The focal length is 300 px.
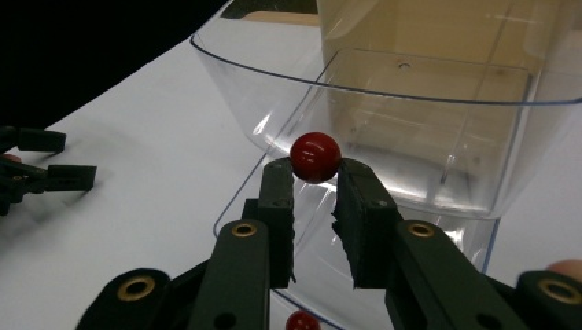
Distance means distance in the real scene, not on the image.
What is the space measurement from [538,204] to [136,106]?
44.1 centimetres

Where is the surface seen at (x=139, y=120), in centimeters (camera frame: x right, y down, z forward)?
(-19.2, -5.6, 37.8)

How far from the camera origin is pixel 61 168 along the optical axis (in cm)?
26.8

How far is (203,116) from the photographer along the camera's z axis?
1.165 ft

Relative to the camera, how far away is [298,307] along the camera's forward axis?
7.33 inches

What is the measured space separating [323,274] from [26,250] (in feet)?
0.861

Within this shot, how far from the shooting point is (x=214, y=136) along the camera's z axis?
32.3cm

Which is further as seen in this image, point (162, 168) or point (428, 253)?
point (162, 168)

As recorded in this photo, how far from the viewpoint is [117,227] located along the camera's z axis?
260 mm

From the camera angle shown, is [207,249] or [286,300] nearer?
[286,300]

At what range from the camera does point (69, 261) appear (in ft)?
0.803

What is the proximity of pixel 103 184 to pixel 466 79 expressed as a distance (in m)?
0.381

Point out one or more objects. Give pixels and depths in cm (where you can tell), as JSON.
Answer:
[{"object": "clear bin", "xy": [412, 117]}, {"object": "small red ball", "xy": [315, 157], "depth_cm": 10.2}]

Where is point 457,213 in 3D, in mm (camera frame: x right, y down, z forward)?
(115, 34, 205)

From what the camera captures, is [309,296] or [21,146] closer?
[309,296]

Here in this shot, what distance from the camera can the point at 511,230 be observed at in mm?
192

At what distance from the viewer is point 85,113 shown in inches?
16.46

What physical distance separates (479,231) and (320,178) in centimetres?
15.0
